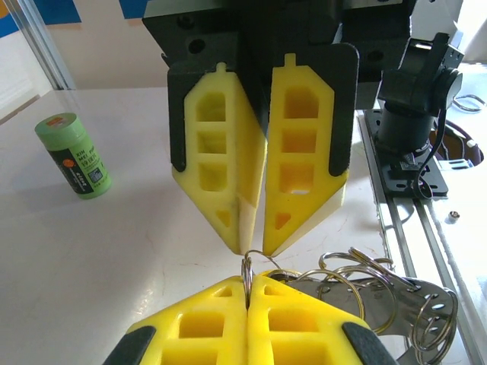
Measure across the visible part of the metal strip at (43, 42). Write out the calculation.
True size ≈ 5.4 cm
Endpoints: (31, 49), (51, 38)
Apparent size = √((51 - 31)² + (49 - 38)²) = 23 px
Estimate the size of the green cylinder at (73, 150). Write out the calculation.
True size ≈ 11.4 cm
Endpoints: (51, 116), (101, 194)
Apparent size = √((101 - 51)² + (194 - 116)²) = 93 px
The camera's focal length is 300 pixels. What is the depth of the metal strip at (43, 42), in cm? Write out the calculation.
Depth = focal length · true size / apparent size = 300 · 5.4 / 23 = 70.4 cm
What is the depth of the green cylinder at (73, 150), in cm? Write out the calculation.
Depth = focal length · true size / apparent size = 300 · 11.4 / 93 = 36.8 cm
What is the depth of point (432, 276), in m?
0.277
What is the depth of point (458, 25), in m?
0.297
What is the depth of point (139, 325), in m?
0.067
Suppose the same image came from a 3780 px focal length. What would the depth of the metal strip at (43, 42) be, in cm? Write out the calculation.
Depth = focal length · true size / apparent size = 3780 · 5.4 / 23 = 887.5 cm
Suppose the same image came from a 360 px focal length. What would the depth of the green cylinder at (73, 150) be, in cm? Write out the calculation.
Depth = focal length · true size / apparent size = 360 · 11.4 / 93 = 44.1 cm
